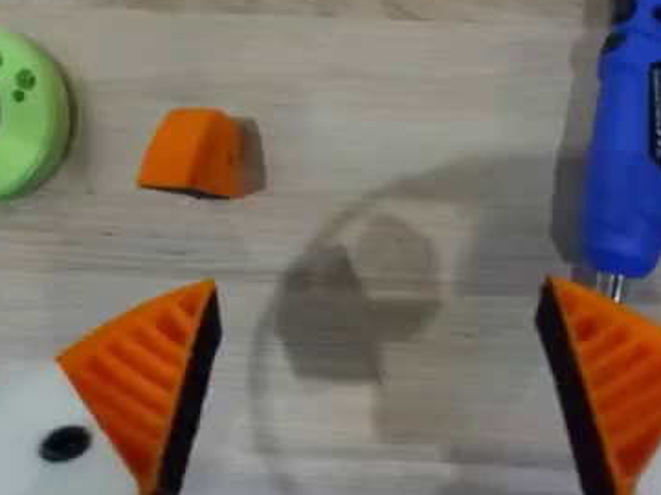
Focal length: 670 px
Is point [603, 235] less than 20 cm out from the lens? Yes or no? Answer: no
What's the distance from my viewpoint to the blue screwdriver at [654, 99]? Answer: roughly 28.8 cm
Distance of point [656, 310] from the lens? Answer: roughly 33.1 cm
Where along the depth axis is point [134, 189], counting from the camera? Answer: roughly 35.6 cm
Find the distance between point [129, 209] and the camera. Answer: roughly 35.7 cm
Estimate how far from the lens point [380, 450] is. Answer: roughly 34.7 cm
